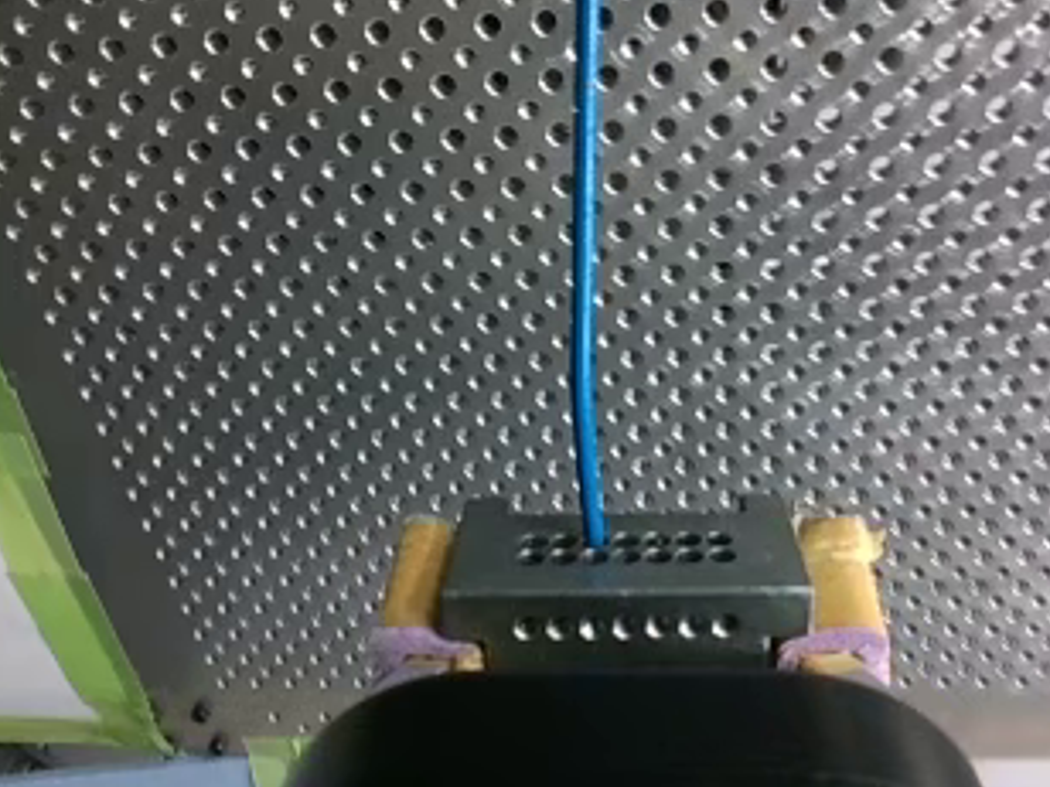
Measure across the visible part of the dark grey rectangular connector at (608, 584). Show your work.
Real span ≈ 3.9 cm
Opposite edges: (444, 586), (805, 582)
Span in pixels = √((805 − 444)² + (586 − 582)²) = 361 px
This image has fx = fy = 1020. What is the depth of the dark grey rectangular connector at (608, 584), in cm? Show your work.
Depth = focal length × real span ÷ span in pixels = 1020 × 3.9 ÷ 361 = 11.0 cm
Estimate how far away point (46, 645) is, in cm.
57.7
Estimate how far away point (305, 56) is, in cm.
37.4
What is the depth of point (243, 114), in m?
0.387
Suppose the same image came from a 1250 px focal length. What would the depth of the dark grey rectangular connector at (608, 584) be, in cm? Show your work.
Depth = focal length × real span ÷ span in pixels = 1250 × 3.9 ÷ 361 = 13.5 cm
